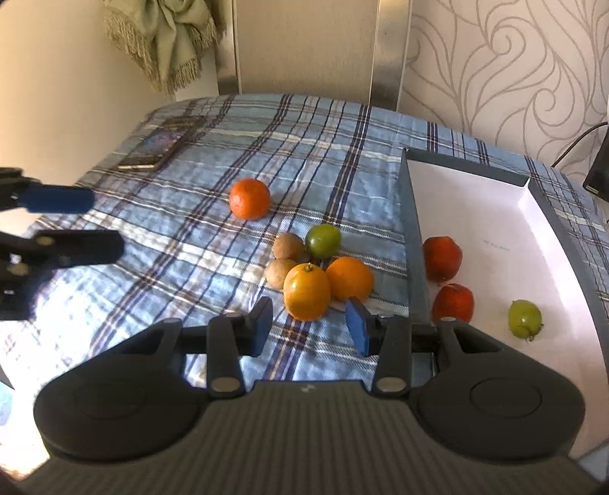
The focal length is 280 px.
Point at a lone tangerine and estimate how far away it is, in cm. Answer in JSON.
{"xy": [249, 199], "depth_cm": 23.7}
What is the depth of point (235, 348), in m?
0.07
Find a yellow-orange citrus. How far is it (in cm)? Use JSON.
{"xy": [306, 291], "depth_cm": 16.7}
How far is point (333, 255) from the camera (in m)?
0.22
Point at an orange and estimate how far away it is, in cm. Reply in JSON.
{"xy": [350, 278], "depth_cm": 18.0}
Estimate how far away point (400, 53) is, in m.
0.40
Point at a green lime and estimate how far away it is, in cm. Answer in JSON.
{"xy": [322, 241], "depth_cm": 21.0}
